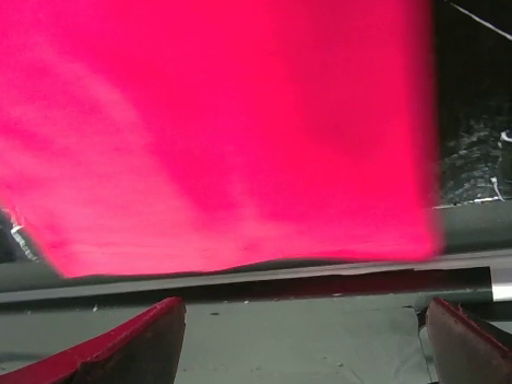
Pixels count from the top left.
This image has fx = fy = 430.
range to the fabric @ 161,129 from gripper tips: 8 cm
